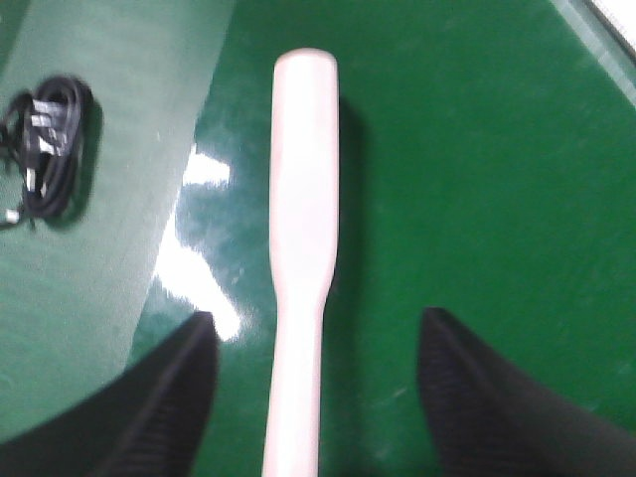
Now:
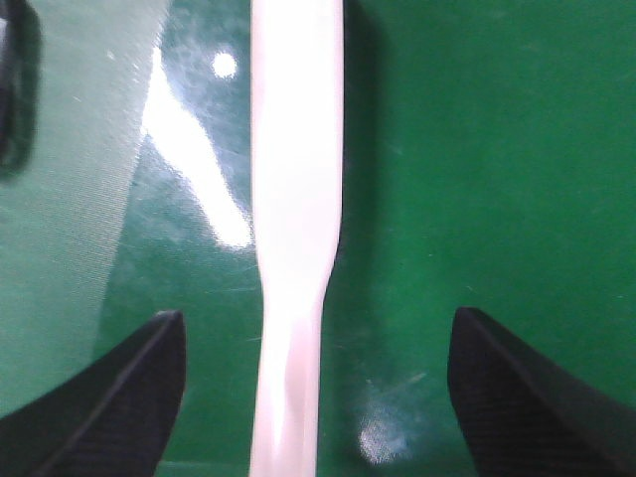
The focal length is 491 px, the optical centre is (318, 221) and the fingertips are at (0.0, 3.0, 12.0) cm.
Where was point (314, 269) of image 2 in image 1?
[316, 272]
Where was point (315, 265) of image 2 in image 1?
[317, 268]
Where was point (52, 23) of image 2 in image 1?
[112, 111]
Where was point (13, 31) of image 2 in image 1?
[82, 115]
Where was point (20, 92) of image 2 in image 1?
[82, 161]
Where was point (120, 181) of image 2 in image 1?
[156, 231]
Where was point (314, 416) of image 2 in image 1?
[317, 413]
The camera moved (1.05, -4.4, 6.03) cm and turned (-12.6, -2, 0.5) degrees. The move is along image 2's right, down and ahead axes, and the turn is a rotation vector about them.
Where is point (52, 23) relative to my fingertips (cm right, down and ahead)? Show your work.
Same point in image 1: (112, 111)
Lens distortion: small
Without the rotation = (112, 111) rotated by (12.6, 2, -0.5) degrees = (115, -6)
Parallax in x = 115 − 52 = 63 px
Pixels from centre = 115 − 318 = -203 px
Depth = (focal length × move right − pixels from centre × move ahead) / parallax = (491 × 1.05 − (-203) × 6.03) / 63 = (515.55 − (-1224.09)) / 63 = 1739.64 / 63 = 27.6 cm
Right of the camera ≈ -14.8 cm
Down from the camera ≈ -11.1 cm
From the fingertips = (right, down, depth) − fingertips = (-14.8, -11.1, 27.6) − (0.0, 3.0, 12.0) = (-14.8, -14.1, 15.6) cm
If I closed now, would that point be between the fingertips? no
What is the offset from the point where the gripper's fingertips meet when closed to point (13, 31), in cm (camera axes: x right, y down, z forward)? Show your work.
Same point in image 1: (82, 115)
Lens distortion: small
Without the rotation = (82, 115) rotated by (12.6, 2, -0.5) degrees = (85, -1)
Parallax in x = 85 − 13 = 72 px
Pixels from centre = 85 − 318 = -233 px
Depth = (focal length × move right − pixels from centre × move ahead) / parallax = (491 × 1.05 − (-233) × 6.03) / 72 = (515.55 − (-1404.99)) / 72 = 1920.54 / 72 = 26.7 cm
Right of the camera = (x − centre x) × depth / focal length = (13 − 318) × 26.7 / 491 = -16.6 cm
Down from the camera = (y − centre y) × depth / focal length = (31 − 221) × 26.7 / 491 = -10.3 cm
From the fingertips = (right, down, depth) − fingertips = (-16.6, -10.3, 26.7) − (0.0, 3.0, 12.0) = (-16.6, -13.3, 14.7) cm
If I closed now, would that point be between the fingertips? no
